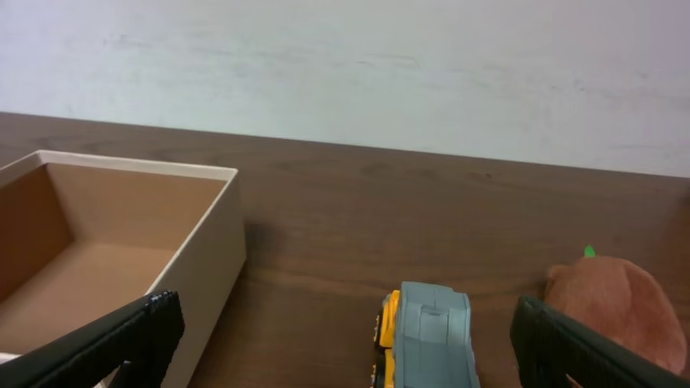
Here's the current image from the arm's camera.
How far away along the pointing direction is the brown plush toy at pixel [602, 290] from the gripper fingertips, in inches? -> 4.5 in
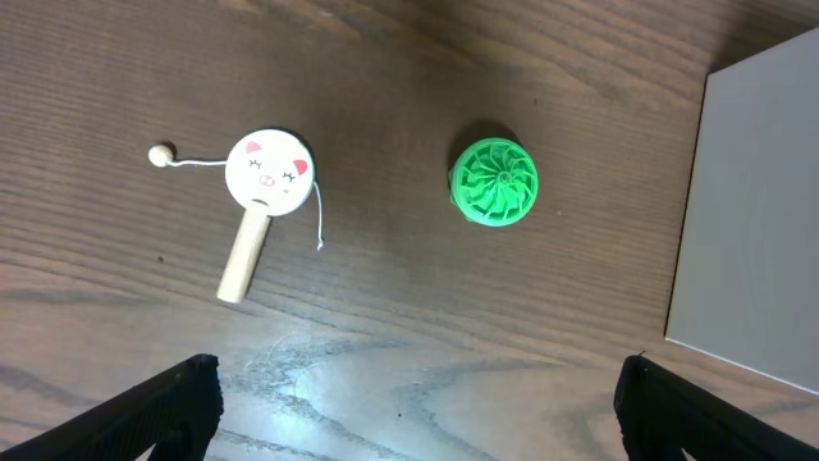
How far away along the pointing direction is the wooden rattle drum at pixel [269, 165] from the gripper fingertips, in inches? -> 6.4 in
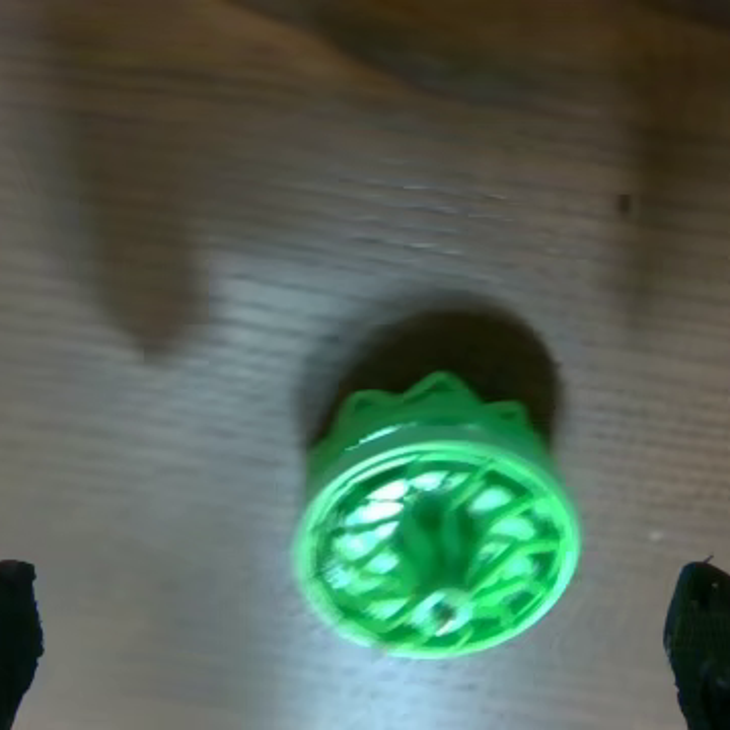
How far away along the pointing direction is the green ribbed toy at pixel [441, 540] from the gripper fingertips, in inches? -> 0.6 in
